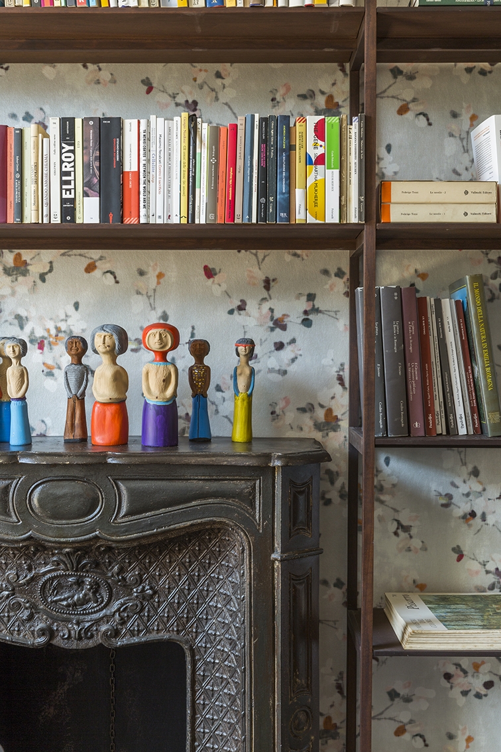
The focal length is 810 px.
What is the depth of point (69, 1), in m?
1.559
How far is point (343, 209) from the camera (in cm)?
156.7
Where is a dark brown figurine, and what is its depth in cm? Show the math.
Pixel: (76, 389)
Endpoints: (75, 441), (76, 335)
Size in the image = sqrt((76 - 75)**2 + (441 - 335)**2) = 106 px
Real size ~ 21.5 cm
Distance = focal length * real size / size in the image = 810 * 21.5 / 106 = 164.3 cm
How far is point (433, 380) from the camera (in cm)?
163.4
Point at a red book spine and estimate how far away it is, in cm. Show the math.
Pixel: (412, 361)
Endpoints: (408, 287), (417, 435)
Size in the image = sqrt((417 - 408)**2 + (435 - 287)**2) = 148 px
Real size ~ 29.4 cm
Distance = focal length * real size / size in the image = 810 * 29.4 / 148 = 160.9 cm
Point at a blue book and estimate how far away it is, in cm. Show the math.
Pixel: (282, 168)
Endpoints: (282, 221), (283, 115)
Size in the image = sqrt((283 - 282)**2 + (221 - 115)**2) = 106 px
Real size ~ 20.5 cm
Distance = focal length * real size / size in the image = 810 * 20.5 / 106 = 156.7 cm
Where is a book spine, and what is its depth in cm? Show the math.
Pixel: (393, 362)
Endpoints: (390, 288), (398, 436)
Size in the image = sqrt((398 - 390)**2 + (436 - 288)**2) = 148 px
Real size ~ 29.2 cm
Distance = focal length * real size / size in the image = 810 * 29.2 / 148 = 159.8 cm
